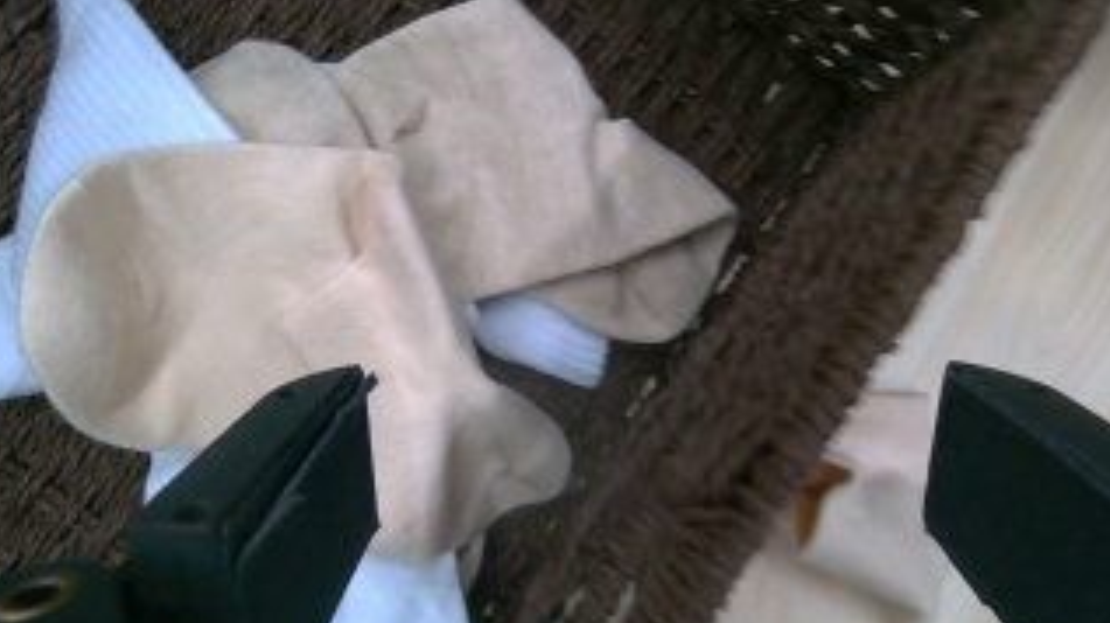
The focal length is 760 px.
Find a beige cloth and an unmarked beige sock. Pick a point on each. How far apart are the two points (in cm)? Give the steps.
Beige cloth: at (831, 607), depth ≈ 24.4 cm
Unmarked beige sock: at (229, 274), depth ≈ 19.7 cm
Difference in the image plane ≈ 20.0 cm
Depth difference = 24.4 - 19.7 = 4.7 cm
Straight-line distance = √(difference in the image plane² + depth difference²) = √(20.0² + 4.7²) = 20.5 cm
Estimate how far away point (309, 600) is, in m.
0.078
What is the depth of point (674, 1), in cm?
25.0
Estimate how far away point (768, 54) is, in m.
0.251
